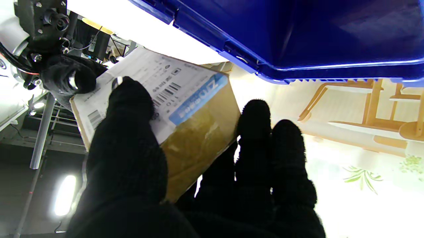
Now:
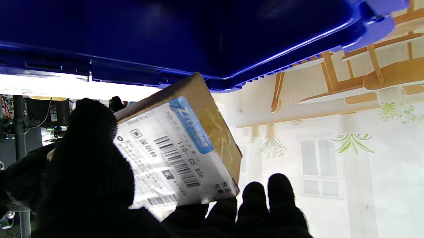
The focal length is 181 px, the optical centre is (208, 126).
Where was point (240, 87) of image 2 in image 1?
[288, 83]
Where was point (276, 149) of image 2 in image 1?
hidden
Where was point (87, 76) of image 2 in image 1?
[170, 20]
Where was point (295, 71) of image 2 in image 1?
[339, 91]
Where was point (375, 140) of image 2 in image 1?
[385, 185]
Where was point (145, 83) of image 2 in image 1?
[211, 45]
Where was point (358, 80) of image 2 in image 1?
[396, 124]
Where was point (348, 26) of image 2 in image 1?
[418, 63]
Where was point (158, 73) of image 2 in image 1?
[225, 40]
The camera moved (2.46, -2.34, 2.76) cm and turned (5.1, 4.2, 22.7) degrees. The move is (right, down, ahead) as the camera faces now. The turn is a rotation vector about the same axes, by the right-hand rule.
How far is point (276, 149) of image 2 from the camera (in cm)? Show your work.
In image 1: hidden, so can't triangulate
Depth by eye ≈ 57.4 cm
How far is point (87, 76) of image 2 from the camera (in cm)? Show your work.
In image 1: (170, 20)
Lens distortion: small
Corrected for the turn = (170, 20) rotated by (-5.1, -4.2, -22.7) degrees = (124, 62)
Shift in x = 124 - 87 = 37 px
Pixels from centre = 124 - 208 = -84 px
Depth = (focal length × move right - pixels from centre × move ahead) / shift = (181 × 2.46 - (-84) × 2.76) / 37 = (445.26 - (-231.84)) / 37 = 677.1 / 37 = 18.3 cm
